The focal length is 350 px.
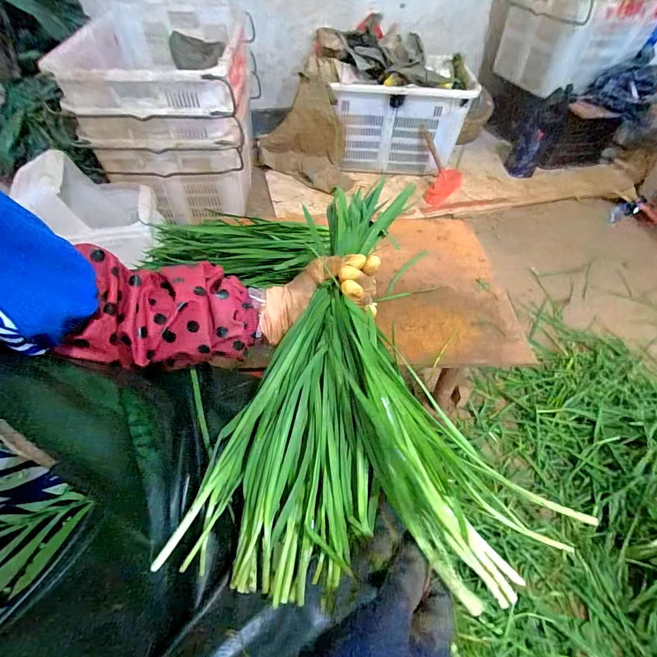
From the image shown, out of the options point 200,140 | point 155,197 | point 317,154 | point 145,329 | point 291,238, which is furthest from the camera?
point 317,154

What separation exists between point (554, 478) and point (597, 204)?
127.4 centimetres

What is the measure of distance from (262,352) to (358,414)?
13.7 cm

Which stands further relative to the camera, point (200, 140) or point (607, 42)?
point (607, 42)

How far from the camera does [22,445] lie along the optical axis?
0.204 meters

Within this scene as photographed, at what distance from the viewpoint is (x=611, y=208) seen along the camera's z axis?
1.398 m

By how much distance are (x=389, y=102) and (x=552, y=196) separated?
0.787 metres

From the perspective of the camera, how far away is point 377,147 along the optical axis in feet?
4.801

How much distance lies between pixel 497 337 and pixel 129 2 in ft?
5.591

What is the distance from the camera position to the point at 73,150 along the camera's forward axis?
1.021 m

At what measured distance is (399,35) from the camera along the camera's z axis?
4.717 feet

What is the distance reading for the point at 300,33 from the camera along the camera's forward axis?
1.489m

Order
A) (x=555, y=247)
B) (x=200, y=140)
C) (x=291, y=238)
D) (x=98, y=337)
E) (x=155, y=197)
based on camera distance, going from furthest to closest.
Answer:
(x=555, y=247)
(x=155, y=197)
(x=200, y=140)
(x=291, y=238)
(x=98, y=337)

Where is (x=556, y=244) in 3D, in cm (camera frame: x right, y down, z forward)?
(84.5, -31.1, 128.9)

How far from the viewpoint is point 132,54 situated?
135.9 centimetres

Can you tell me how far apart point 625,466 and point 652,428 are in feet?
0.385

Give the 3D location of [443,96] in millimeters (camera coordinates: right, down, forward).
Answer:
(430, -865, 1300)

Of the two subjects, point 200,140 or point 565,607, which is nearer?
point 565,607

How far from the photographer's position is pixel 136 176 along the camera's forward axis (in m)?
1.080

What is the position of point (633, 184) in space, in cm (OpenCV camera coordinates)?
(130.7, -62.0, 149.4)

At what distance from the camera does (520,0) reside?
1.456 meters

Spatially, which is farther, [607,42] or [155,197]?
[607,42]

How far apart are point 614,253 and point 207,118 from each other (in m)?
1.426
